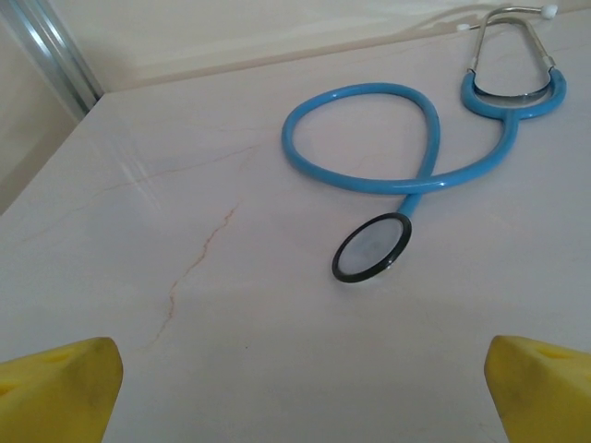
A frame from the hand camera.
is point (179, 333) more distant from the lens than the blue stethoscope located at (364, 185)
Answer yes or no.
no
